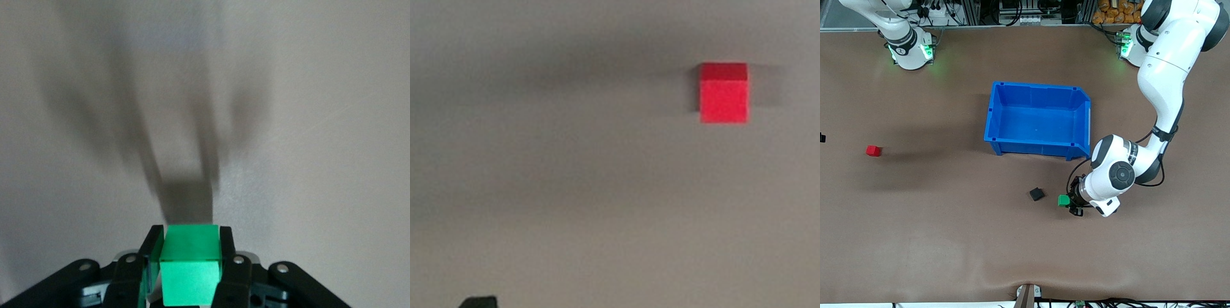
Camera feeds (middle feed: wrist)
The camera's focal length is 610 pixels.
Query: Say the depth of the red cube at x=721, y=93. [cm] Round it. Spell it out.
Result: forty-four centimetres
Query: What's the distance from my viewpoint to the spot at x=652, y=16? [cm] Round it. Spell it out.
Result: forty-five centimetres
Query: Which has the lower depth value, the spot at x=792, y=104 or the spot at x=527, y=258?
Result: the spot at x=792, y=104
Query: Using depth, how far is the red cube at x=721, y=93 from the spot at x=792, y=104? [cm] Round it. Spell it out.
Result: seven centimetres
Query: Estimate the distance between the camera and the spot at x=757, y=42. [cm] Round it. Spell it out.
Result: forty-five centimetres
Query: Report the depth value at the spot at x=811, y=111. [cm] Round it. Spell it out.
Result: forty-seven centimetres
Query: Depth to the spot at x=795, y=6, please. [cm] Round it. Spell it out.
Result: forty-three centimetres
